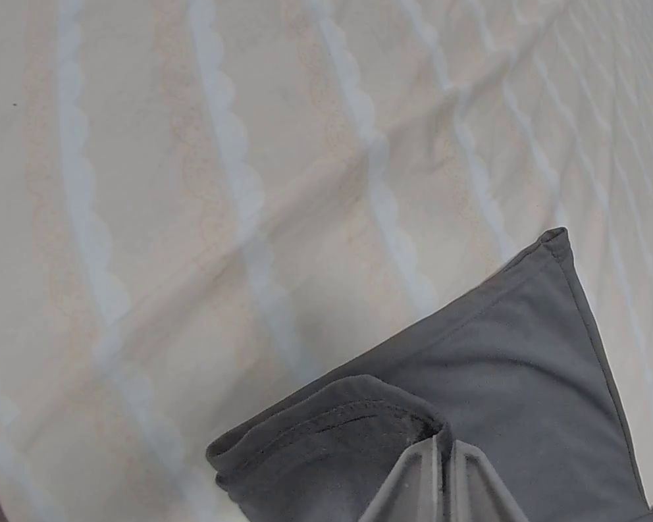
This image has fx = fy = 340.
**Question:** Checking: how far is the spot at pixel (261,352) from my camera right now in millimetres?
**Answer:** The distance between the lens and the spot at pixel (261,352) is 168 mm.

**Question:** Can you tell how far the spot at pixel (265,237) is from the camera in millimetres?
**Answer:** The spot at pixel (265,237) is at a depth of 171 mm.

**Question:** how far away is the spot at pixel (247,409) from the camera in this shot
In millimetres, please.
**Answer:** The spot at pixel (247,409) has a depth from the camera of 161 mm.

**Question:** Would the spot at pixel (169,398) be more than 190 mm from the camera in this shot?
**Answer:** no

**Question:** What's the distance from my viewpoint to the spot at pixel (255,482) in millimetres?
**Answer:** The distance from the camera to the spot at pixel (255,482) is 149 mm.

